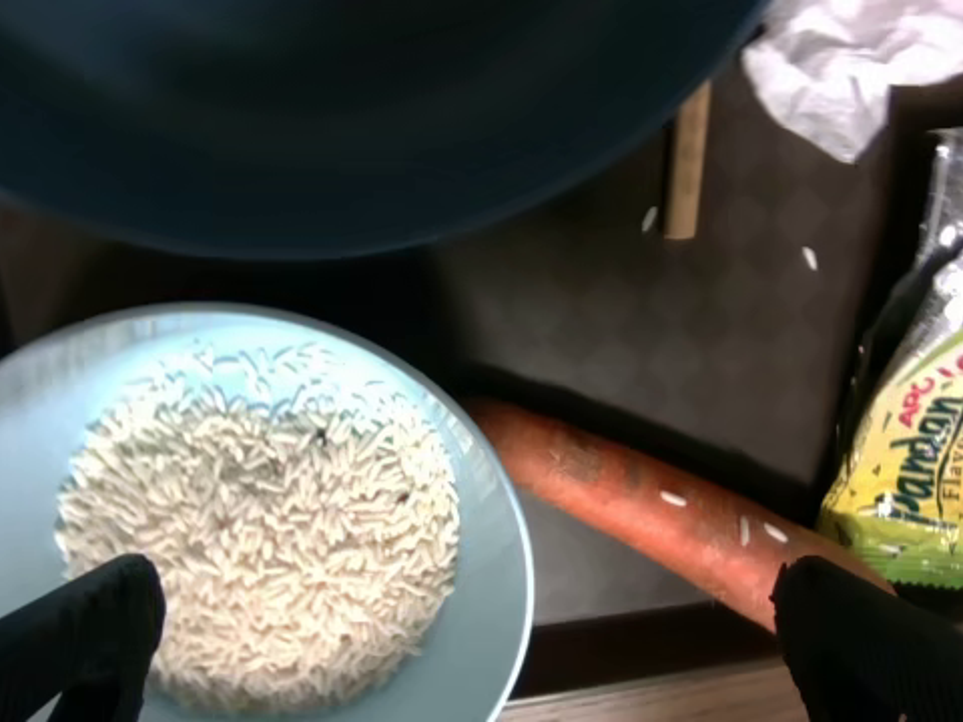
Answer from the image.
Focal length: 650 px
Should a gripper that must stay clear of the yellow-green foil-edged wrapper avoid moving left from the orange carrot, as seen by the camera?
No.
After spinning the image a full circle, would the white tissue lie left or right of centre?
Right.
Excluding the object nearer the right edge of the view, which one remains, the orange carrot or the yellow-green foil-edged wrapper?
The orange carrot.
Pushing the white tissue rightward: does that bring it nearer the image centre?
No.
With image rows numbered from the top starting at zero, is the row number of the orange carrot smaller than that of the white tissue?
No.
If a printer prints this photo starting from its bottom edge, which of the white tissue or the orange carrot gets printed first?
The orange carrot.
